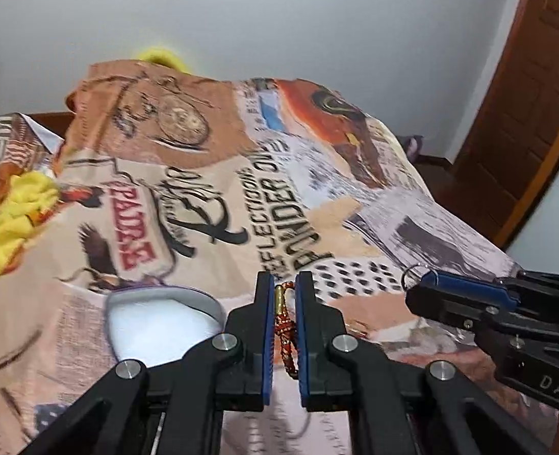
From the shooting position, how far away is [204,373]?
0.231 ft

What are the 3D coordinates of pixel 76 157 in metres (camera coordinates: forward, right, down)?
(0.439, -0.343, -0.111)

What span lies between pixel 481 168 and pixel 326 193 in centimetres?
198.0

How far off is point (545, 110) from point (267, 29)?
1.70 meters

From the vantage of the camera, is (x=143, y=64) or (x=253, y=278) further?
(x=143, y=64)

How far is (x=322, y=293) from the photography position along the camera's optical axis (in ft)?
0.90

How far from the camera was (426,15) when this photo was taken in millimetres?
1340

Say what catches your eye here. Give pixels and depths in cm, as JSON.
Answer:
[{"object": "wooden door", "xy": [541, 88], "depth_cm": 127.6}, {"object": "printed bedspread", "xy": [286, 190], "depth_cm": 43.5}]

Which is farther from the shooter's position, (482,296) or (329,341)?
(482,296)

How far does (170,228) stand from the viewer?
0.34 metres

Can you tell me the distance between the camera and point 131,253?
30.2 cm

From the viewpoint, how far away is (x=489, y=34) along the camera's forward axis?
4.873ft

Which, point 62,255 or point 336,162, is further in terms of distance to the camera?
point 336,162

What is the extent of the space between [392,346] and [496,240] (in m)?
1.27

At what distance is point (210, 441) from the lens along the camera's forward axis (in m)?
0.05

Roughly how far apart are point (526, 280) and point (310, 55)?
154.5cm

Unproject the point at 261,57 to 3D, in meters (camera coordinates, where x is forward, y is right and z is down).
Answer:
(1.357, -0.092, -0.814)

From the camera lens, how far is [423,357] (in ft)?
0.77
